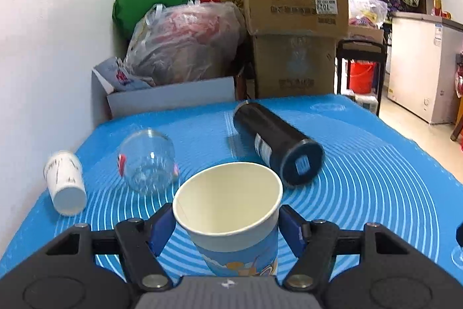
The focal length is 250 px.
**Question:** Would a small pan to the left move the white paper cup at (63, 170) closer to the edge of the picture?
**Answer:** no

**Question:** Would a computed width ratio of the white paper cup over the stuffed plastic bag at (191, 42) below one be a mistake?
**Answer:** no

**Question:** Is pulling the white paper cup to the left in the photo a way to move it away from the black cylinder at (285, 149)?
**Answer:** yes

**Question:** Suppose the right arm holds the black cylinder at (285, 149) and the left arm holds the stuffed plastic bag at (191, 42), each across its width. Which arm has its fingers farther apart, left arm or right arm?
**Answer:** left arm

